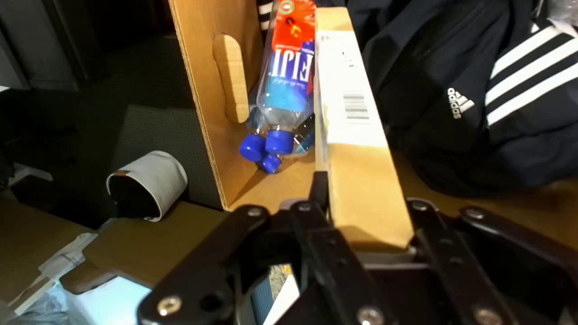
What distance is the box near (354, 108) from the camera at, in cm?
17.2 cm
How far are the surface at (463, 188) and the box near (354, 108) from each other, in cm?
28.5 cm
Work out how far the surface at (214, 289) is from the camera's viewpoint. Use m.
0.088 m
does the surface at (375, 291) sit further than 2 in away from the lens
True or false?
true
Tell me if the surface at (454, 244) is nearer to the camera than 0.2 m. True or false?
true
